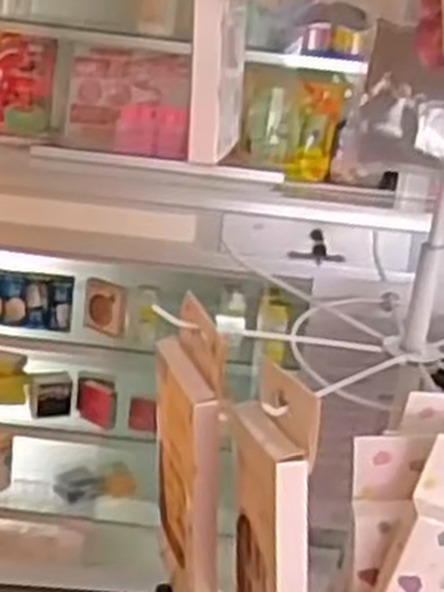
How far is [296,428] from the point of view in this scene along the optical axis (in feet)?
1.262

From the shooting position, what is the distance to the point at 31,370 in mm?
1981

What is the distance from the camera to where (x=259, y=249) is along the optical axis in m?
1.827

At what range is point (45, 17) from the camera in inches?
80.27

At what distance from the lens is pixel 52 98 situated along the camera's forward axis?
6.849ft

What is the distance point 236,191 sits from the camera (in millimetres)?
1884

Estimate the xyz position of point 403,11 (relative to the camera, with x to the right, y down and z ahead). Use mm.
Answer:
(59, -93, 342)

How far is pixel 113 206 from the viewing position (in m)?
1.882

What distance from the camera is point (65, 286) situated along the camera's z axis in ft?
6.347

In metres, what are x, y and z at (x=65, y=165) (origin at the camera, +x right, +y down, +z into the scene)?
(-0.286, -0.238, 1.876)

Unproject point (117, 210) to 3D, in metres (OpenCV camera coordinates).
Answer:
(-0.192, -0.155, 1.881)

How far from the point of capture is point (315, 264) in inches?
70.94
